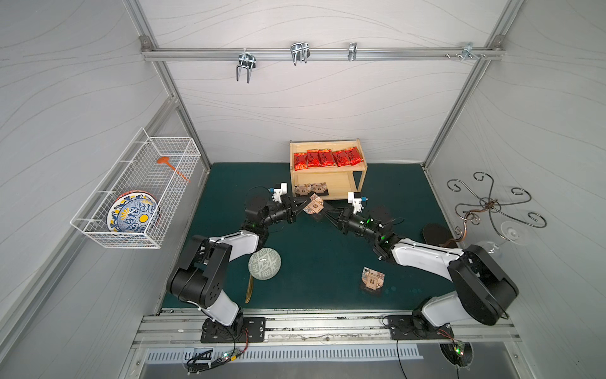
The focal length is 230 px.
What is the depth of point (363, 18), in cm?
75.9
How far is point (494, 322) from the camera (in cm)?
43.5
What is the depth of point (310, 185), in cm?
112.3
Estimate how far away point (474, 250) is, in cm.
48.8
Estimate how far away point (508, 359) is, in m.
0.709
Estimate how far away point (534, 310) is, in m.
0.692
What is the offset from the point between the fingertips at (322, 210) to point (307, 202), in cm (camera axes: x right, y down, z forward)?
-5.3, -2.5, 1.6
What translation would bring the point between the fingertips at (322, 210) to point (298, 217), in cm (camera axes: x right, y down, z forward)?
-8.5, 2.4, 0.1
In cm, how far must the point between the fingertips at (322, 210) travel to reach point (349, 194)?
10.9
